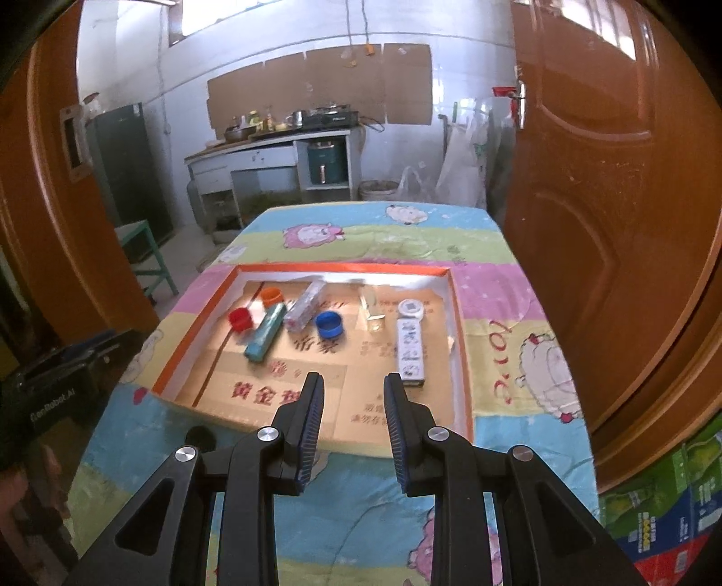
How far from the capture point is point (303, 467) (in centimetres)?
7.4

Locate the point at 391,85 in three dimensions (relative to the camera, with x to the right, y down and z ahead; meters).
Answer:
(0.245, -1.577, 1.494)

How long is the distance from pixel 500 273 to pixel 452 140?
52.06 inches

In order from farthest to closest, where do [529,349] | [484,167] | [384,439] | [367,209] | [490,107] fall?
[490,107] > [484,167] > [367,209] > [529,349] > [384,439]

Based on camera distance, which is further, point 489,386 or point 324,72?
point 324,72

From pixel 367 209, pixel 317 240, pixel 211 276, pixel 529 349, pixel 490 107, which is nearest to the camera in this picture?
pixel 529 349

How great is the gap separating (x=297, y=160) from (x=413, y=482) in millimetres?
1764

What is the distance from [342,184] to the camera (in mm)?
1654

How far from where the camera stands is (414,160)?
181.7 cm

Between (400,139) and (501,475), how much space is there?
6.940 feet

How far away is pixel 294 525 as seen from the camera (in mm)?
160

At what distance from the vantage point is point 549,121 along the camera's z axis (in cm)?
50.7

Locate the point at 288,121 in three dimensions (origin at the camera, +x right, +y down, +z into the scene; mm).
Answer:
(-509, -1415, 1709)

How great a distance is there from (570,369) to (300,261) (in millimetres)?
667

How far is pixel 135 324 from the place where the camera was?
0.993ft

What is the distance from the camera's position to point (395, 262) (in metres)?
0.411

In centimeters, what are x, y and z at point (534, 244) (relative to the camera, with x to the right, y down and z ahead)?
(56.5, -20.7, 74.1)

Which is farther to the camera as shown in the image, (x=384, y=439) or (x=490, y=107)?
(x=490, y=107)

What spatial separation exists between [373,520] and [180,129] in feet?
9.683

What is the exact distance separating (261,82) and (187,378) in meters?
2.295

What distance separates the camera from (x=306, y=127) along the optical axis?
135.5cm

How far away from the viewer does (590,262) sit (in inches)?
18.00

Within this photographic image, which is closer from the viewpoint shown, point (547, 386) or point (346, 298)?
point (547, 386)
